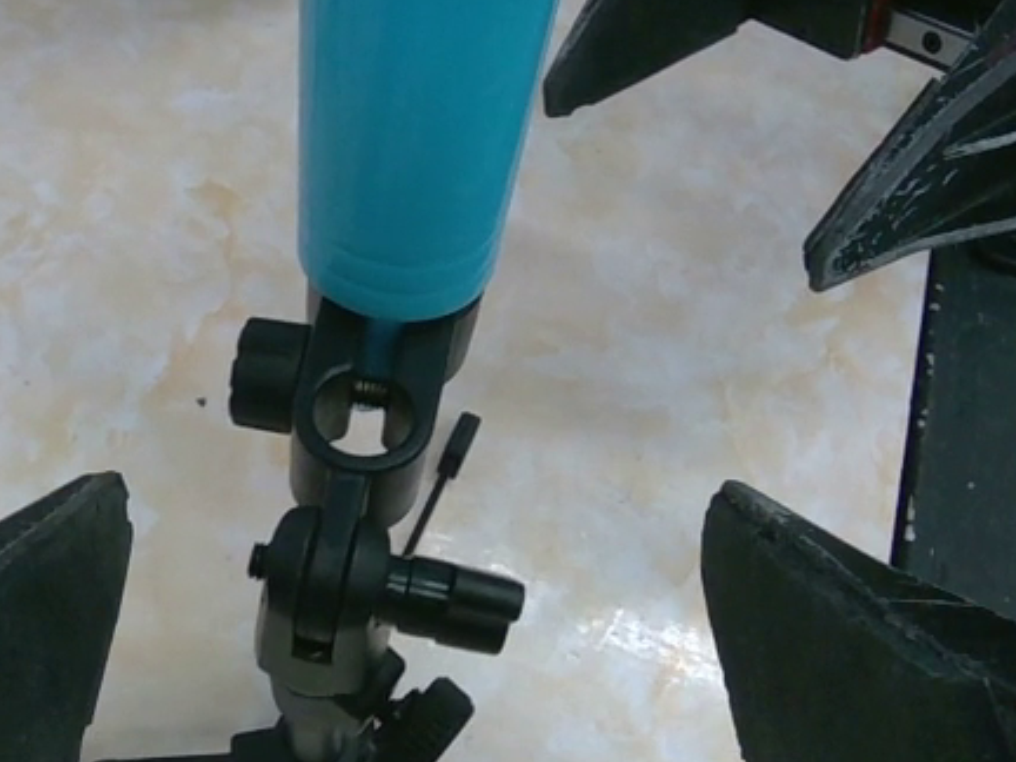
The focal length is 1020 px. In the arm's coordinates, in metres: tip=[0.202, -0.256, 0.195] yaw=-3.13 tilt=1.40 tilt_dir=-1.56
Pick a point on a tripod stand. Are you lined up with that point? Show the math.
Tripod stand: pixel (328, 687)
Going straight down, the gripper lands at: (404, 508)
Error right in the picture: about -0.011 m
Error up in the picture: about -0.021 m
Picture right, in the arm's axes = (cos(yaw), sin(yaw)) = (cos(-3.13), sin(-3.13)) = (-1.000, -0.012)
Picture up, in the arm's axes = (-sin(yaw), cos(yaw)) = (0.012, -1.000)
Move = error right * picture right + error up * picture up = -0.011 * (-1.000, -0.012) + (-0.021) * (0.012, -1.000) = (0.011, 0.021) m
Target = tip + move = (0.202, -0.256) + (0.011, 0.021) = (0.213, -0.235) m
Length of the move = sqrt(0.011^2 + 0.021^2) = 0.024 m
Lined up (within 0.02 m)? 0.024 >= 0.02, so no
